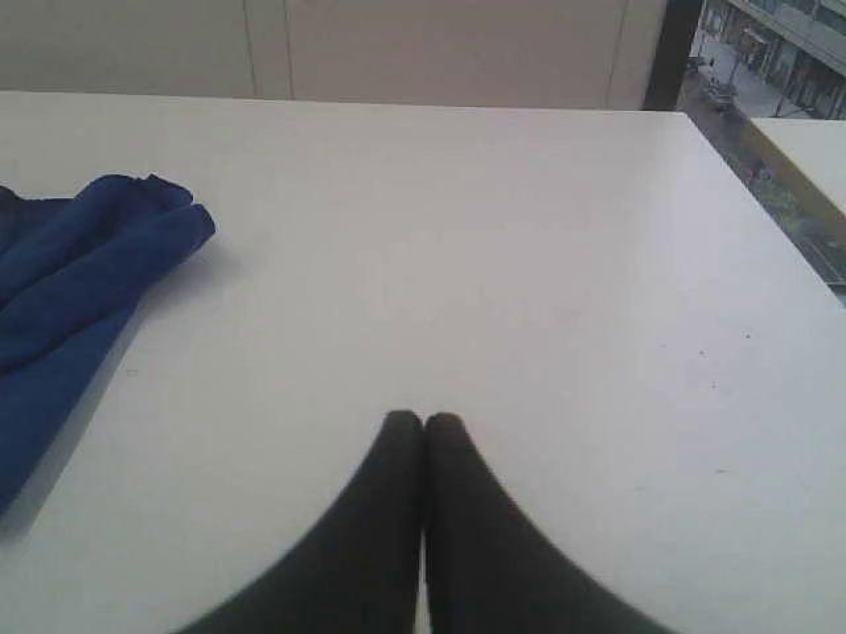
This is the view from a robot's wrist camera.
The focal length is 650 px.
In gripper-forward terms, how far away is the blue towel near (81, 258) from the tips, in centimeters? Digits only. Answer: 27.2
How far left or right of the fingertips is the blue towel near (81, 258), in centimeters? Digits only. Use signs: + is right. Answer: -19.8
